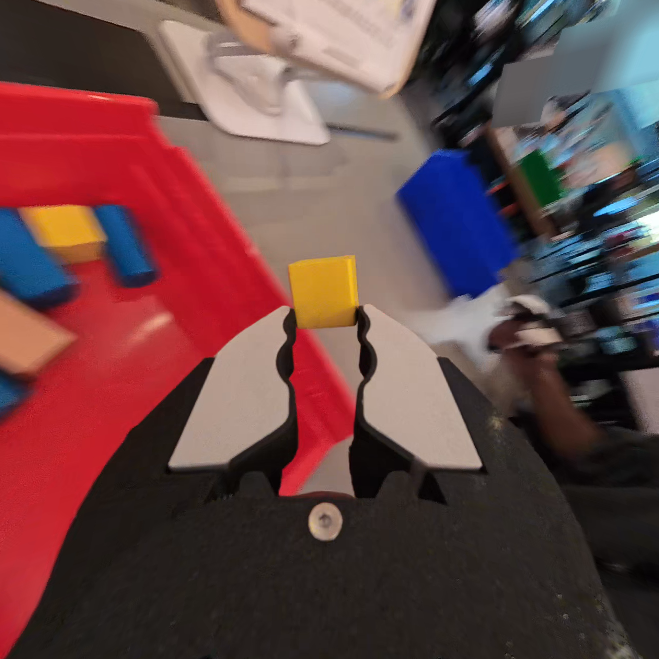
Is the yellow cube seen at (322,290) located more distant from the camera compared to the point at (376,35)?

No.

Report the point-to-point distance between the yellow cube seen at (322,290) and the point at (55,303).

Roughly 20.4 cm.

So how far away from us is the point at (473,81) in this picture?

Roughly 342.7 cm.

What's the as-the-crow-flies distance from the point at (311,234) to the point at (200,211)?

Roughly 21.1 cm.

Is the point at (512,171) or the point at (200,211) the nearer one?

The point at (200,211).

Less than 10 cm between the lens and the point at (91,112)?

No.

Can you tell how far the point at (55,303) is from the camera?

Roughly 19.5 cm.

